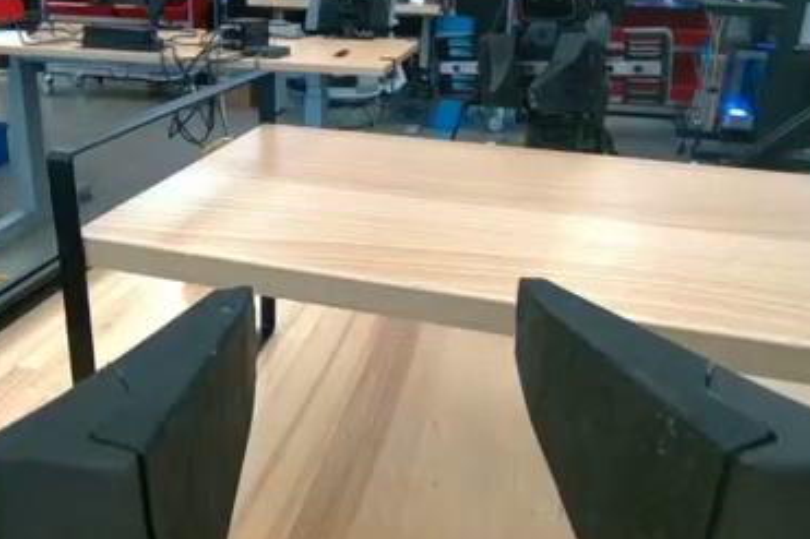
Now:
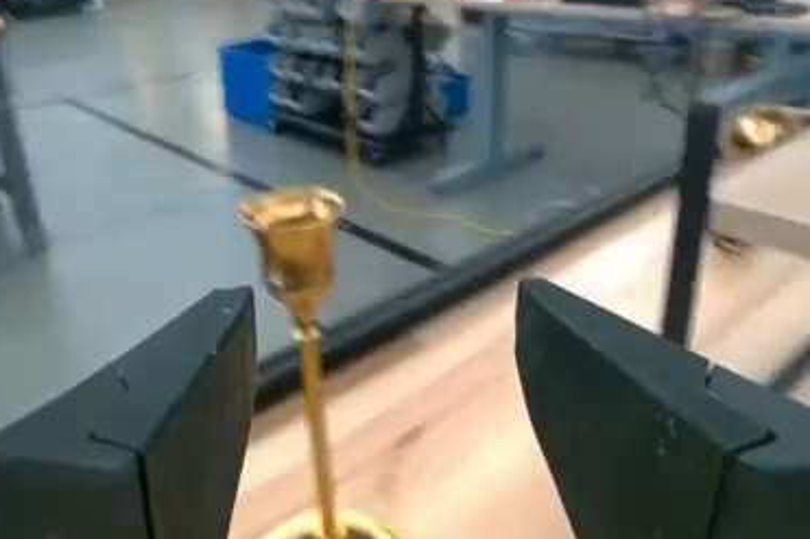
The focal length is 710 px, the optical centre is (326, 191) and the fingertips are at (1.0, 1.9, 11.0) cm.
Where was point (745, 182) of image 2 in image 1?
[118, 212]
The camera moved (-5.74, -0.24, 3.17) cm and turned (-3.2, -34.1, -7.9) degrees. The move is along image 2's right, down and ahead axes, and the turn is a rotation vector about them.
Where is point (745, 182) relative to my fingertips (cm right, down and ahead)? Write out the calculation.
In image 1: (118, 212)
Lens distortion: small
Corrected for the turn = (118, 212) rotated by (3.2, 34.1, 7.9) degrees = (554, 172)
Disparity in x = 554 - 745 = -191 px
Pixels from centre = 554 - 326 = 228 px
Depth = (focal length * move right - pixels from centre * move ahead) / disparity = (710 * (-5.74) - 228 * 3.17) / (-191) = (-4075.4 - 722.76) / (-191) = -4798.16 / (-191) = 25.1 cm
Right of the camera: about 15.0 cm
Down from the camera: about -0.3 cm
Offset = (right, down, depth) - fingertips = (15.0, -0.3, 25.1) - (1.0, 1.9, 11.0) = (14.0, -2.2, 14.1) cm
Between the fingers? no
